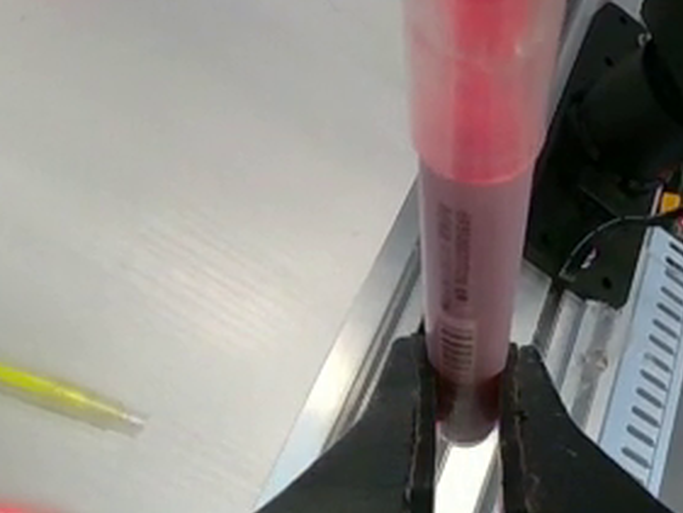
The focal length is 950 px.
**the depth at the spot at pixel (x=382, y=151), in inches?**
Maybe 17.5 in.

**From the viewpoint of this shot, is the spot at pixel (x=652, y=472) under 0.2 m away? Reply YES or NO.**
NO

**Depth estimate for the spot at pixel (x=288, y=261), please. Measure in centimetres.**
I'd estimate 40.0 cm.

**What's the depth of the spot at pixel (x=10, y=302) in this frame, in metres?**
About 0.347 m from the camera.

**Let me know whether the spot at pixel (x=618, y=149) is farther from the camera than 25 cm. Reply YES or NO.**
YES

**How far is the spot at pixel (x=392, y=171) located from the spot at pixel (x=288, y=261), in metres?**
approx 0.075 m

